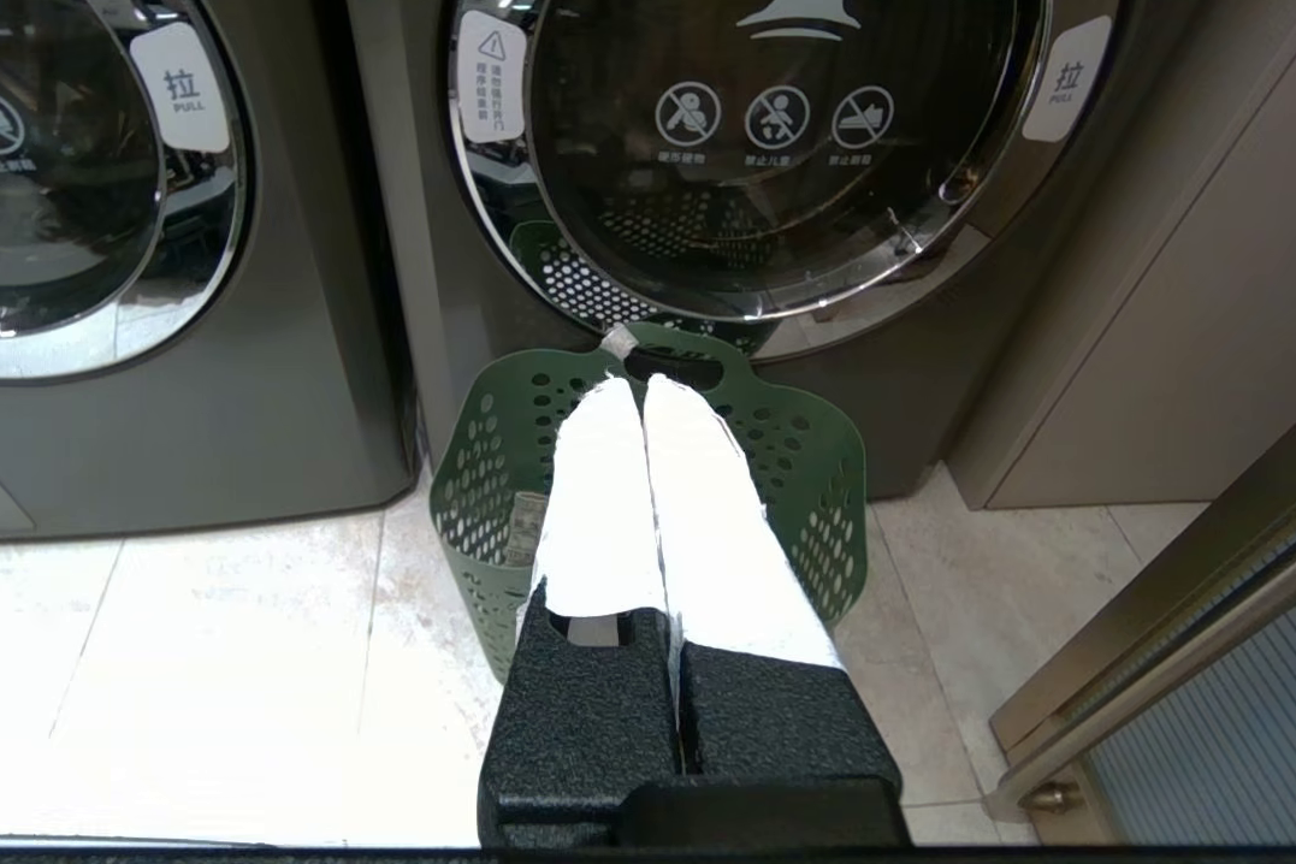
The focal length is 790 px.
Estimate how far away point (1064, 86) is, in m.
0.640
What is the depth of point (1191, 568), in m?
0.611
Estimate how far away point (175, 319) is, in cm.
75.7
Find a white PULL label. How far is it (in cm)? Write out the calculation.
Location: (490, 47)
Opposite edges: (456, 76), (521, 78)
Span in pixels = sqrt((521 - 456)^2 + (78 - 76)^2) = 65 px
Real span: about 5.0 cm
Depth = focal length * real span / span in pixels = 790 * 5.0 / 65 = 60.8 cm
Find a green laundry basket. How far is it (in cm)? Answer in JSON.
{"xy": [799, 438], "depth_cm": 81.8}
